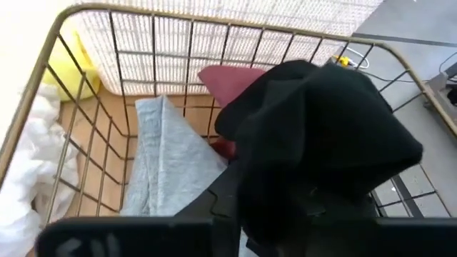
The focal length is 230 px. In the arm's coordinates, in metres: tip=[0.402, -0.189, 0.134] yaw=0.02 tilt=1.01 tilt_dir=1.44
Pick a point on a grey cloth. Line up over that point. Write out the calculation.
Grey cloth: at (168, 168)
Spot straight below the gripper: (250, 168)
Error right in the picture ≈ -0.041 m
Error up in the picture ≈ 0.030 m
Picture right, in the arm's axes = (cos(yaw), sin(yaw)) = (cos(0.02), sin(0.02)) = (1.000, 0.020)
Picture up, in the arm's axes = (-sin(yaw), cos(yaw)) = (-0.020, 1.000)
Move = error right * picture right + error up * picture up = -0.041 * (1.000, 0.020) + 0.030 * (-0.020, 1.000) = (-0.042, 0.029) m
Target = tip + move = (0.402, -0.189) + (-0.042, 0.029) = (0.360, -0.160) m
Distance to move = sqrt((-0.042)^2 + 0.029^2) = 0.051 m
Lined up before moving (within 0.02 m)? 0.051 >= 0.02, so no
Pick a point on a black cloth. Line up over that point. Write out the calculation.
Black cloth: at (321, 135)
Spot straight below the gripper: (250, 168)
Error right in the picture ≈ 0.014 m
Error up in the picture ≈ -0.004 m
Picture right, in the arm's axes = (cos(yaw), sin(yaw)) = (cos(0.02), sin(0.02)) = (1.000, 0.020)
Picture up, in the arm's axes = (-sin(yaw), cos(yaw)) = (-0.020, 1.000)
Move = error right * picture right + error up * picture up = 0.014 * (1.000, 0.020) + (-0.004) * (-0.020, 1.000) = (0.014, -0.004) m
Target = tip + move = (0.402, -0.189) + (0.014, -0.004) = (0.416, -0.193) m
Distance to move = sqrt(0.014^2 + (-0.004)^2) = 0.015 m
Lined up before moving (within 0.02 m)? 0.015 < 0.02, so yes
